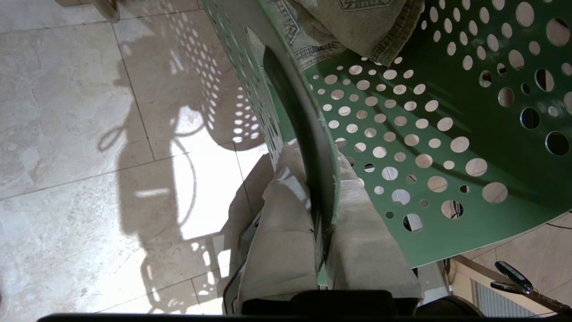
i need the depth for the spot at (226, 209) 78.3 cm.
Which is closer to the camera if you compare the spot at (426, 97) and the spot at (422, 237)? The spot at (422, 237).
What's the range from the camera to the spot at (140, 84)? 69.5 cm.
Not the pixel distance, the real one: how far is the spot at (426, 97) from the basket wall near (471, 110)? 5.0 cm.
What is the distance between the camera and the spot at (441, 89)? 29.1 cm.
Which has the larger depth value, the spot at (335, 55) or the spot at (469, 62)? The spot at (335, 55).
